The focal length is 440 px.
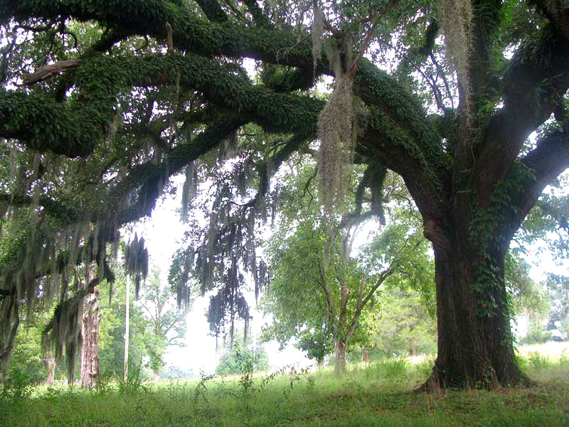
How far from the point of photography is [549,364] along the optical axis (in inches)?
312

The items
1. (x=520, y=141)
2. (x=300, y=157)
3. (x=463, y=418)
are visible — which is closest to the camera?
(x=463, y=418)

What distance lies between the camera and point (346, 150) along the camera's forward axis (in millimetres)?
5379

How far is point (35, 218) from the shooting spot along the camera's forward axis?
7449 millimetres

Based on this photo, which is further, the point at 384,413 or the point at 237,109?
the point at 237,109

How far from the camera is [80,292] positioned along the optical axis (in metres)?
8.70

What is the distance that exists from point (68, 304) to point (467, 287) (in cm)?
742

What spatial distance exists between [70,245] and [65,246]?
83 millimetres

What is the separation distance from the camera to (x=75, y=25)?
9.83 metres

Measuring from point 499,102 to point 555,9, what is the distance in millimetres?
2150

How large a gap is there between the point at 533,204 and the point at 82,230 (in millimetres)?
7024

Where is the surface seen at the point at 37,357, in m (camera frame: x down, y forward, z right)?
(7.30, 22.08, -12.52)

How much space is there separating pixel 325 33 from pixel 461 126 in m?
2.44

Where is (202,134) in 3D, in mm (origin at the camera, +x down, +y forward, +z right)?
(-1409, 7742, -1459)

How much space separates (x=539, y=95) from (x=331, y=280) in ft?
22.7

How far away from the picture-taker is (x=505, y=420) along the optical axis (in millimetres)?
3678

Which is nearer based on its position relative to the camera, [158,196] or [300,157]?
[158,196]

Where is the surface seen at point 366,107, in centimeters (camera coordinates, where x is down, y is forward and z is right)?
(-157, 644, 121)

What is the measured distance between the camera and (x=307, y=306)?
11203 mm

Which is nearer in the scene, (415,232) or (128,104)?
(128,104)

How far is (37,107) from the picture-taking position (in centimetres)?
425

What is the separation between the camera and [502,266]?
6.01 m

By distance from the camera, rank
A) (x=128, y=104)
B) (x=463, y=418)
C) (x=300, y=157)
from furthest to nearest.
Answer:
(x=300, y=157)
(x=128, y=104)
(x=463, y=418)
